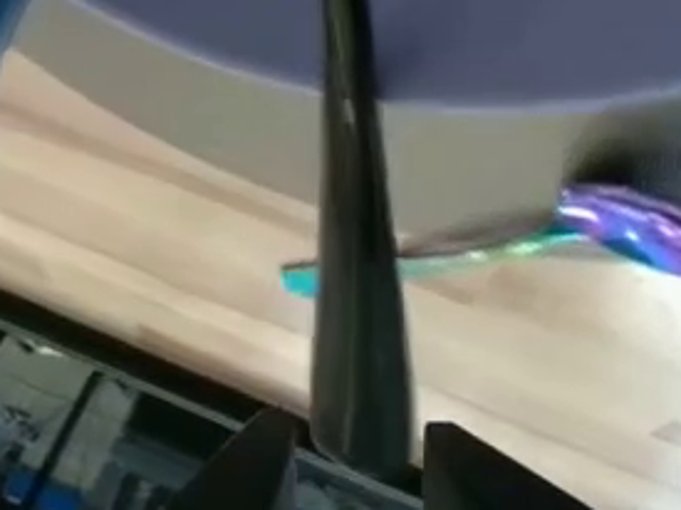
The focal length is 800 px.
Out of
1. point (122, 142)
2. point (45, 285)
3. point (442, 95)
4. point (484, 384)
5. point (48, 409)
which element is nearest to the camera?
point (442, 95)

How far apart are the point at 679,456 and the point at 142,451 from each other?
2636mm

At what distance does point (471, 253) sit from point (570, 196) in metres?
0.064

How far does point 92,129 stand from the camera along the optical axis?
11.56 inches

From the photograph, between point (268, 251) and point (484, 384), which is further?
point (484, 384)

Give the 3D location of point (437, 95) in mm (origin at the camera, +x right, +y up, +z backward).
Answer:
(11, 19, -98)

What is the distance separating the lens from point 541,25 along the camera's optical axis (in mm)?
91

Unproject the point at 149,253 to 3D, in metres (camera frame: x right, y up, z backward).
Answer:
(-0.090, 0.000, -0.372)

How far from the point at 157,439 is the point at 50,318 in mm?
2340

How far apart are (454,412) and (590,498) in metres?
0.103

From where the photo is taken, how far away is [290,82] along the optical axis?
4.14 inches

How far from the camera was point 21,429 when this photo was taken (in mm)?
3297

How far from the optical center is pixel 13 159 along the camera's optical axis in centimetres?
33.8

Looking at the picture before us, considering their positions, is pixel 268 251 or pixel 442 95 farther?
pixel 268 251

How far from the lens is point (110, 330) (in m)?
0.496

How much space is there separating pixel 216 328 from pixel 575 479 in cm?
20.5

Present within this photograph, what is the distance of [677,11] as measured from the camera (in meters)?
0.082

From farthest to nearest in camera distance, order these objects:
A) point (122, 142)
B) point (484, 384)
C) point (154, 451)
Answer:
point (154, 451)
point (484, 384)
point (122, 142)

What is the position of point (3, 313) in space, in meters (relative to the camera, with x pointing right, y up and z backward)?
(-0.219, -0.038, -0.507)

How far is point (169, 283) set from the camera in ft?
1.292

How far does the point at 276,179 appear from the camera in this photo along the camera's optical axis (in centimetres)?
27.6

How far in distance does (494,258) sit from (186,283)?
17.2 cm

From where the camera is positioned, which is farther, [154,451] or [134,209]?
[154,451]
